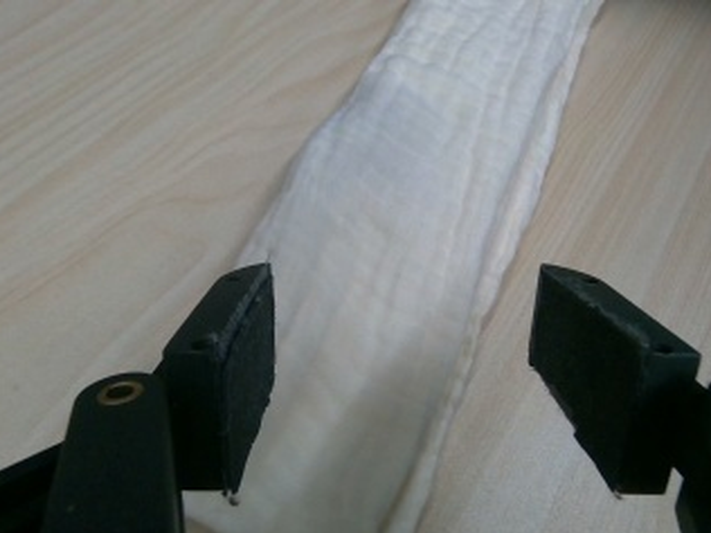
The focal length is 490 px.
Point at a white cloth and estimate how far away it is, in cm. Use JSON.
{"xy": [388, 235], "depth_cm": 16.4}
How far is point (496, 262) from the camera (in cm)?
16.4
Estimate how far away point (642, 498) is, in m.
0.135
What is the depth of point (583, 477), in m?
0.136
